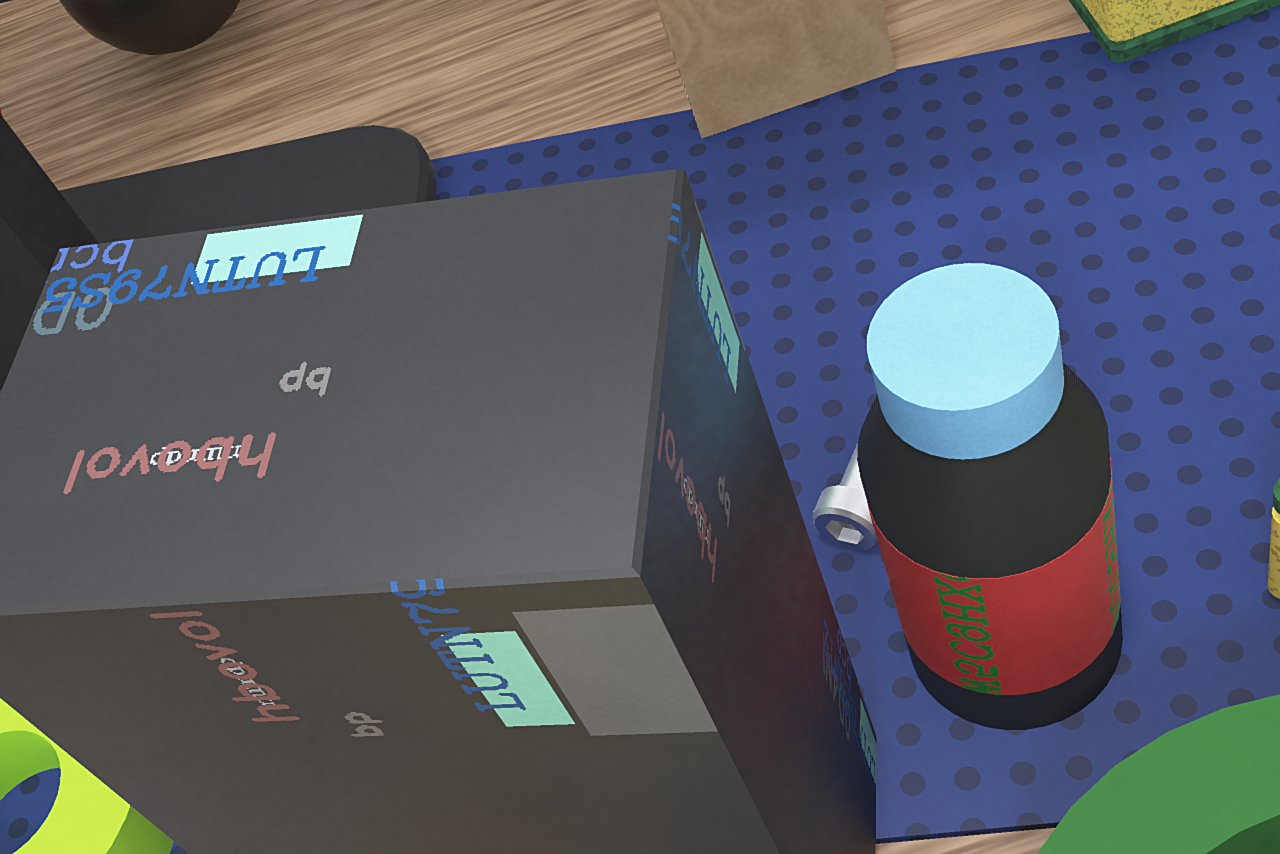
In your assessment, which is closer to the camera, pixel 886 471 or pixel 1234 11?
pixel 886 471

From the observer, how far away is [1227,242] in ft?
1.234

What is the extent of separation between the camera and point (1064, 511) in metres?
0.266

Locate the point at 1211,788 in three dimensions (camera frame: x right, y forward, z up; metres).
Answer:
(0.090, 0.256, -0.057)

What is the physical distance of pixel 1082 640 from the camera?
0.979ft

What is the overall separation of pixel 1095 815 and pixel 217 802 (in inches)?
5.32

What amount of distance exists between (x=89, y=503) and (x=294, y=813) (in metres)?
0.059

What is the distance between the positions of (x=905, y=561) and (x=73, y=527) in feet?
0.477

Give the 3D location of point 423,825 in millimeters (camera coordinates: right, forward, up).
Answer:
(-30, 228, -56)

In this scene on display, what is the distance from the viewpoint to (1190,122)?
40.1cm

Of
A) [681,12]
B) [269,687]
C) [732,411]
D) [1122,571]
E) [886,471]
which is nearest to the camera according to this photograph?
[269,687]

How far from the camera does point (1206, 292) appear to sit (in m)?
0.369

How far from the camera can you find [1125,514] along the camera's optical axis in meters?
0.341

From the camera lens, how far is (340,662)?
19.0 centimetres

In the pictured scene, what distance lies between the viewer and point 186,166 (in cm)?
48.2

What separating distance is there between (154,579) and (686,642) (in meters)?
0.061

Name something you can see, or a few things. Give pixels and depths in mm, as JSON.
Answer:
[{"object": "bottle", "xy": [991, 498], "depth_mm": 263}]

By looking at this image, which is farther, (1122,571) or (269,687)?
(1122,571)
